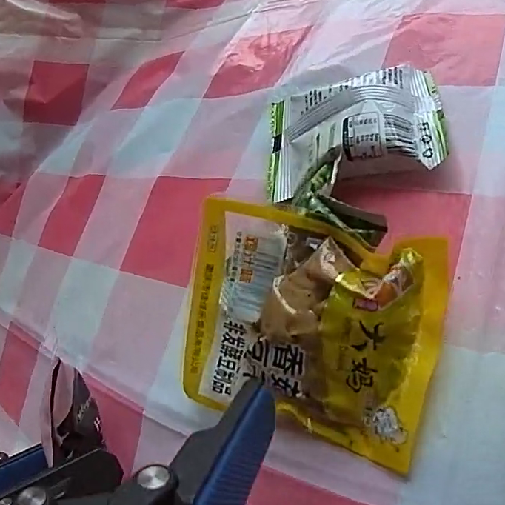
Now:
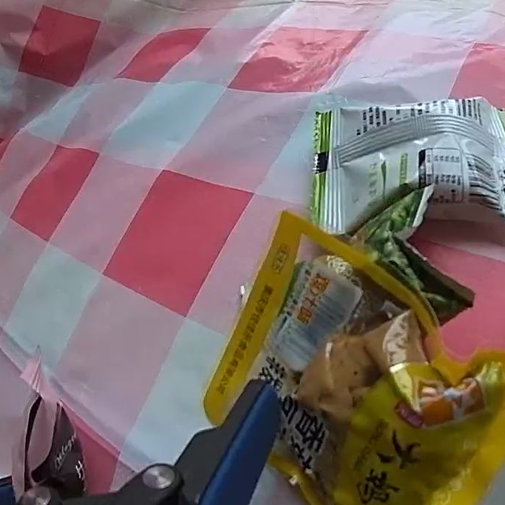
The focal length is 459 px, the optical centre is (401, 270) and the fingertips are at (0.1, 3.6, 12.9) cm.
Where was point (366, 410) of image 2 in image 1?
[331, 317]
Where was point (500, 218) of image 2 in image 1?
[417, 163]
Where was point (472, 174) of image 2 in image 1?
[389, 130]
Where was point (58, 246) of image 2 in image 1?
[80, 257]
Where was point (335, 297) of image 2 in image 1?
[267, 250]
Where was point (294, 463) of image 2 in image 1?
[283, 398]
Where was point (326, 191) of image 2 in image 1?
[279, 166]
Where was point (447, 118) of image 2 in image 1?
[368, 87]
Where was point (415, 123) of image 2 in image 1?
[341, 97]
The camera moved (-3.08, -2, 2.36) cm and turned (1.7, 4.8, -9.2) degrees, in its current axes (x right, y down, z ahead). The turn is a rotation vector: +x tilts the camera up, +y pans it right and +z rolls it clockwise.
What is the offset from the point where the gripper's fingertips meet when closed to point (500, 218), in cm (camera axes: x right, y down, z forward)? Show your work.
Same point in image 1: (417, 163)
Lens distortion: small
With the camera's turn undone = (417, 163) rotated by (-1.7, -4.8, 9.2) degrees = (394, 178)
Shift in x = 394 - 500 = -106 px
Pixels from centre = 394 - 401 = -7 px
Depth = (focal length * move right - pixels from centre * move ahead) / shift = (459 * (-3.08) - (-7) * 2.36) / (-106) = (-1413.72 - (-16.52)) / (-106) = -1397.2 / (-106) = 13.2 cm
Right of the camera = (x - centre x) * depth / focal length = (500 - 401) * 13.2 / 459 = 2.8 cm
Down from the camera = (y - centre y) * depth / focal length = (218 - 270) * 13.2 / 459 = -1.5 cm
From the fingertips = (right, down, depth) - fingertips = (2.8, -1.5, 13.2) - (0.1, 3.6, 12.9) = (2.7, -5.1, 0.3) cm
Between the fingers? no
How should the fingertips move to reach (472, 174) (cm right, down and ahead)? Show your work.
Same point in image 1: (389, 130)
Lens distortion: small
With the camera's turn undone = (389, 130) rotated by (-1.7, -4.8, 9.2) degrees = (372, 141)
Shift in x = 372 - 472 = -100 px
Pixels from centre = 372 - 401 = -29 px
Depth = (focal length * move right - pixels from centre * move ahead) / shift = (459 * (-3.08) - (-29) * 2.36) / (-100) = (-1413.72 - (-68.44)) / (-100) = -1345.28 / (-100) = 13.5 cm
Right of the camera = (x - centre x) * depth / focal length = (472 - 401) * 13.5 / 459 = 2.1 cm
Down from the camera = (y - centre y) * depth / focal length = (174 - 270) * 13.5 / 459 = -2.8 cm
From the fingertips = (right, down, depth) - fingertips = (2.1, -2.8, 13.5) - (0.1, 3.6, 12.9) = (2.0, -6.4, 0.6) cm
Between the fingers? no
